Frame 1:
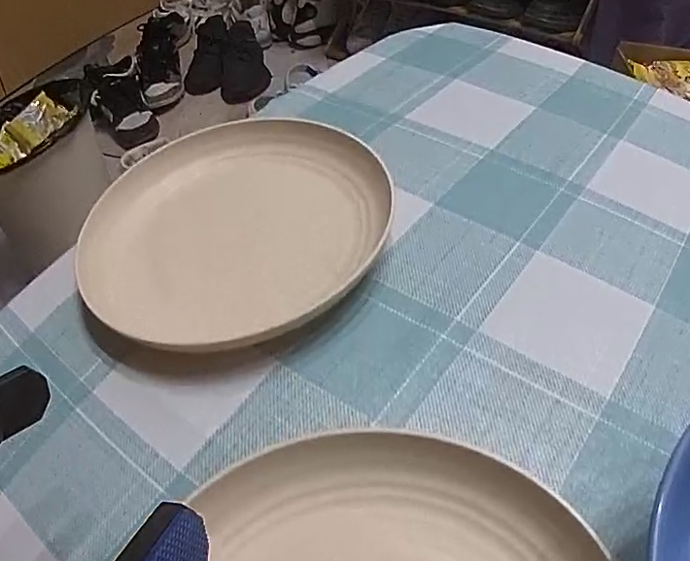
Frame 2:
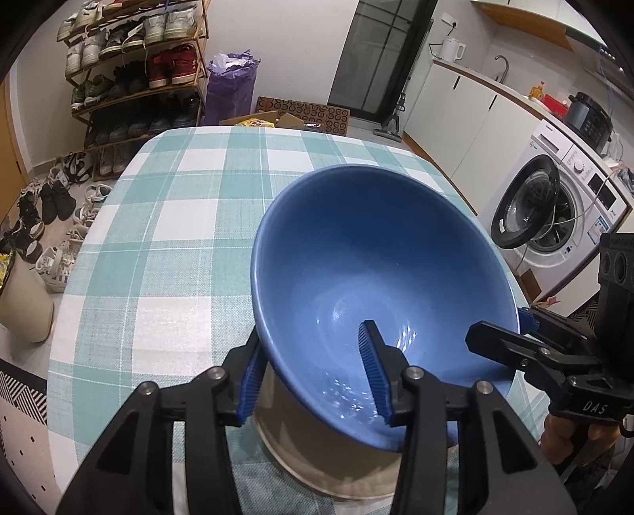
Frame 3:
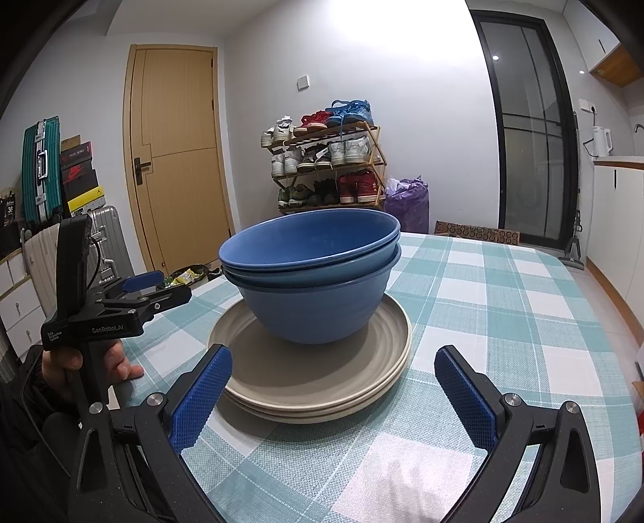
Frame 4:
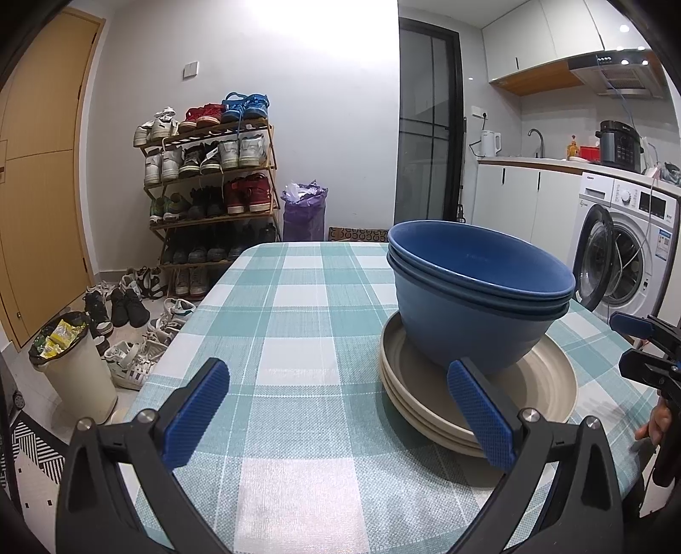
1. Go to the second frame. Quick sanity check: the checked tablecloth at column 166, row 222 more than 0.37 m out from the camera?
No.
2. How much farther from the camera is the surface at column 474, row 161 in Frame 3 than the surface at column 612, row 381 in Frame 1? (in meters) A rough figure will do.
0.77 m.
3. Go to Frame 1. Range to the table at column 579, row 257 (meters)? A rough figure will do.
0.33 m.
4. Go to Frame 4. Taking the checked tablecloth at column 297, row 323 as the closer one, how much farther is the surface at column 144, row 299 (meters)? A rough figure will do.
0.89 m.
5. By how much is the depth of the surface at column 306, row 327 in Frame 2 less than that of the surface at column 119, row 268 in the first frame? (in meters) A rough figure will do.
0.20 m.
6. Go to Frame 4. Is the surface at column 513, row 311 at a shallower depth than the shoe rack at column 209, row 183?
Yes.
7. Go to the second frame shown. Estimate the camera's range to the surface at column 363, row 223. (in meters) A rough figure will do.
0.18 m.
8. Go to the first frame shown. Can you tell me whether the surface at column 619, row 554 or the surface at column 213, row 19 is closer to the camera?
The surface at column 619, row 554.
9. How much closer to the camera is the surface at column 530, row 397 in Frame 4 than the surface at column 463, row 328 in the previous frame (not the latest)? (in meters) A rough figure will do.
0.09 m.
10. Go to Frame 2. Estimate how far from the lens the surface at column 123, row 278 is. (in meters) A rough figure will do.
0.20 m.
